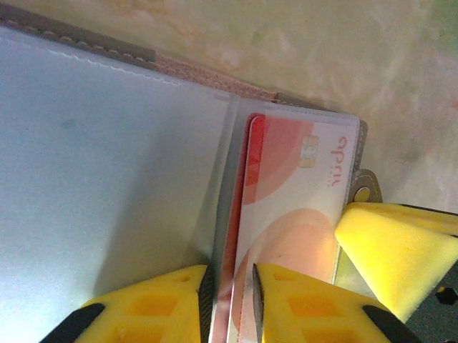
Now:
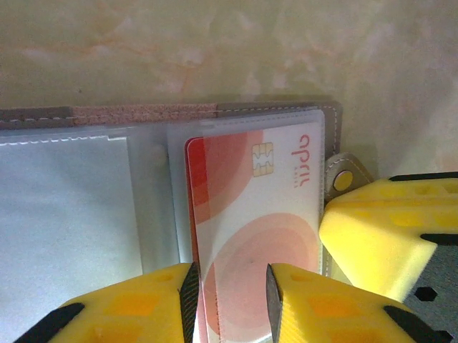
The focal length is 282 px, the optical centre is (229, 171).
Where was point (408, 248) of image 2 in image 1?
moved
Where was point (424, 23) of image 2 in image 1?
[416, 98]
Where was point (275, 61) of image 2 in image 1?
[300, 89]
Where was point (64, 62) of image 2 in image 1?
[102, 13]
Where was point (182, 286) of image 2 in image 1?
on the gripper
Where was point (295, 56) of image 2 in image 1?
[318, 90]
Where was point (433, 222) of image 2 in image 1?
moved
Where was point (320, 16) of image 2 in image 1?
[345, 62]
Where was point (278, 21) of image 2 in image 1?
[311, 52]
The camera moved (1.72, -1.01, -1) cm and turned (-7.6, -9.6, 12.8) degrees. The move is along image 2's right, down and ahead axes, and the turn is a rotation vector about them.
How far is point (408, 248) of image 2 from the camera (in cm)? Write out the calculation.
In image 1: it moved, so can't triangulate
Depth by eye ≈ 8.8 cm
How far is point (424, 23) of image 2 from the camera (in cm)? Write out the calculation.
In image 1: (416, 98)
Lens distortion: small
With the camera's turn undone = (416, 98) rotated by (7.6, 9.6, -12.8) degrees = (477, -12)
Parallax in x = 477 - 424 = 53 px
Pixels from centre = 477 - 229 = 248 px
Depth = (focal length * move right - pixels from centre * move ahead) / parallax = (282 * 1.72 - 248 * (-1)) / 53 = (485.04 - (-248)) / 53 = 733.04 / 53 = 13.8 cm
